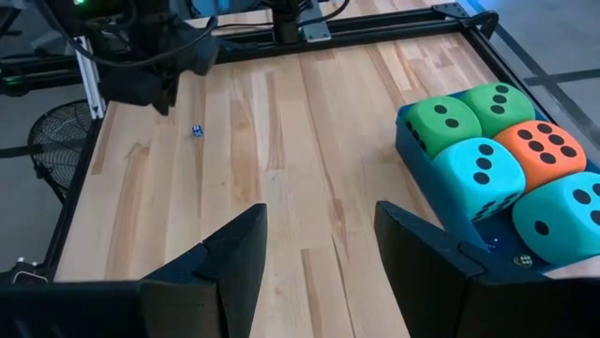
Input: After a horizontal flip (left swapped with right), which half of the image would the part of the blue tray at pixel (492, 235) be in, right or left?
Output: left
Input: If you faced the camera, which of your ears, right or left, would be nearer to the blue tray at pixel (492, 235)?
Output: left
